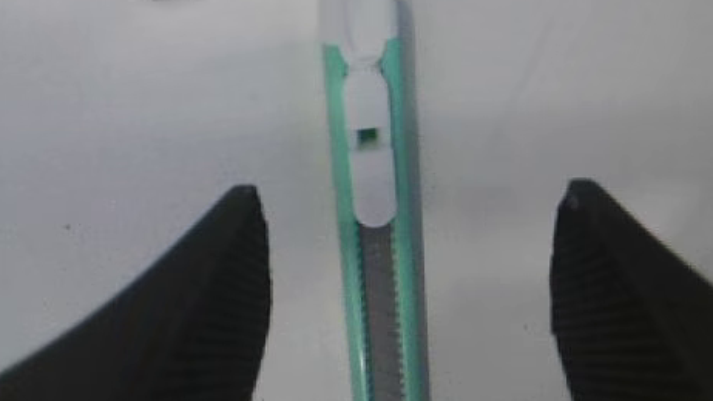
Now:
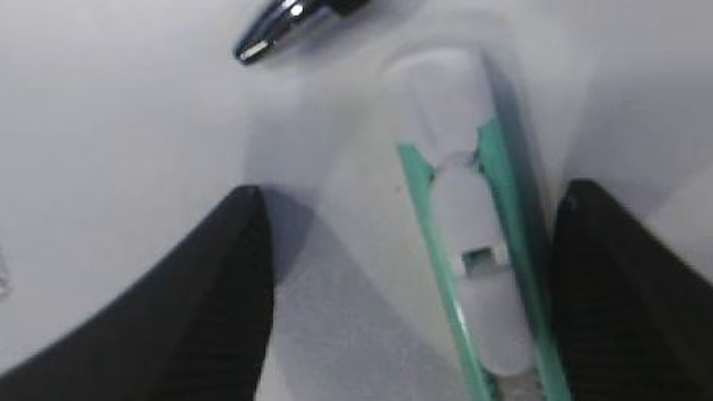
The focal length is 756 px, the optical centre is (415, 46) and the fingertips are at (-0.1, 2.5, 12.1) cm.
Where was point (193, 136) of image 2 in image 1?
[90, 48]
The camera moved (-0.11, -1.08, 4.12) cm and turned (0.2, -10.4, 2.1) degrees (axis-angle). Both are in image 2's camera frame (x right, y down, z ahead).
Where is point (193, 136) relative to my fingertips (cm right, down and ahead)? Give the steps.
Match in image 1: (90, 48)
Lens distortion: small
With the camera's turn undone = (90, 48) rotated by (-0.2, 10.4, -2.1) degrees = (243, 59)
Shift in y = 59 - 136 = -77 px
Pixels from centre = 59 - 46 = 13 px
Depth = (focal length * move down - pixels from centre * move ahead) / shift = (756 * (-1.08) - 13 * 4.12) / (-77) = (-816.48 - 53.56) / (-77) = -870.04 / (-77) = 11.3 cm
Right of the camera = (x - centre x) * depth / focal length = (193 - 415) * 11.3 / 756 = -3.3 cm
Down from the camera = (y - centre y) * depth / focal length = (136 - 46) * 11.3 / 756 = 1.3 cm
Offset = (right, down, depth) - fingertips = (-3.3, 1.3, 11.3) - (-0.1, 2.5, 12.1) = (-3.2, -1.2, -0.8) cm
Between the fingers? maybe
